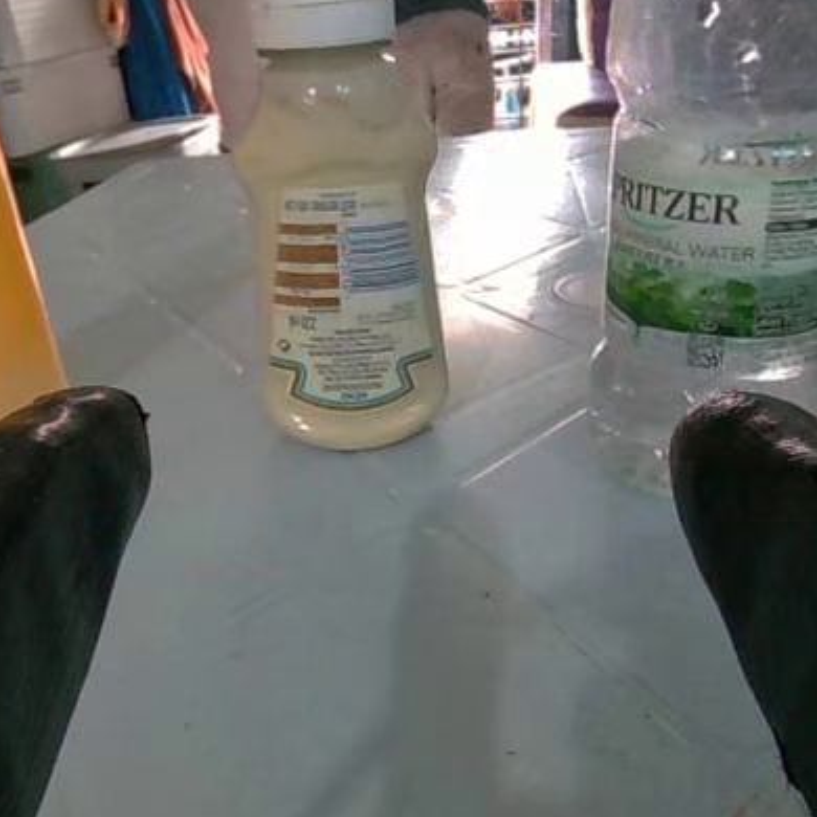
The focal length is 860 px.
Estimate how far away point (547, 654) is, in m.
0.193
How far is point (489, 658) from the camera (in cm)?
19.4
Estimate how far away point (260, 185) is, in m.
0.240
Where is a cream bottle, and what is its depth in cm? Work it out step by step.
Location: (342, 210)
Edges: (254, 216), (427, 200)
Span in pixels = √((427 − 254)² + (216 − 200)²) = 174 px
Real span ≈ 5.0 cm
Distance = focal length × real span / span in pixels = 860 × 5.0 / 174 = 24.7 cm
